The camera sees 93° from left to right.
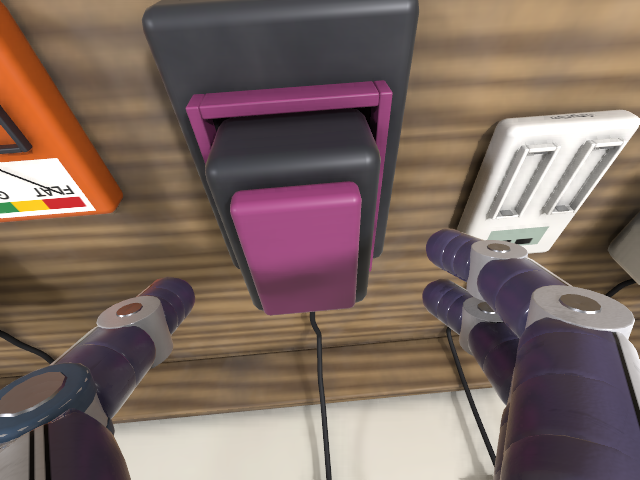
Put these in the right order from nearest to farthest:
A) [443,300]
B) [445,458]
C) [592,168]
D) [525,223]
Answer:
[443,300] < [592,168] < [525,223] < [445,458]

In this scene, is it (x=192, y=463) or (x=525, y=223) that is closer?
(x=525, y=223)

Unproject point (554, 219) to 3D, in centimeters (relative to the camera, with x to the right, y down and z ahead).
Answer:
(19.5, -1.7, 25.3)

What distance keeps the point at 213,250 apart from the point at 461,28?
0.24 m

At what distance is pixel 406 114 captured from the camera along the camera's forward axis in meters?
0.20

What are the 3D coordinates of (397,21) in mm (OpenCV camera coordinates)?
(33, -93, 130)

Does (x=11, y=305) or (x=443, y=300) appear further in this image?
(x=11, y=305)

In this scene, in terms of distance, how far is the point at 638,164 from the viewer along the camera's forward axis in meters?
0.24

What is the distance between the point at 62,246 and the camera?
0.26 meters

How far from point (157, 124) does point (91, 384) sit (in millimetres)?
169

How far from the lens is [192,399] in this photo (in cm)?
39.2

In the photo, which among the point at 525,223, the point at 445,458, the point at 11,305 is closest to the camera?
the point at 525,223

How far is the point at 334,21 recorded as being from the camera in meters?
0.13

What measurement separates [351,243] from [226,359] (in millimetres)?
368

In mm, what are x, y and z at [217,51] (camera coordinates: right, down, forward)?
(-45, -82, 133)

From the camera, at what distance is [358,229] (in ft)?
0.42

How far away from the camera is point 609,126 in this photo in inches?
7.72

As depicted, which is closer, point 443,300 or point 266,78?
point 443,300

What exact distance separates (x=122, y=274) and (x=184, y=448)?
0.772ft

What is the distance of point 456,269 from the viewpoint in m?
0.11

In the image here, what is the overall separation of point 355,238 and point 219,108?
0.08 metres

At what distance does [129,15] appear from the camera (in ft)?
0.50

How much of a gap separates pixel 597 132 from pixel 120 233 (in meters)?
0.36
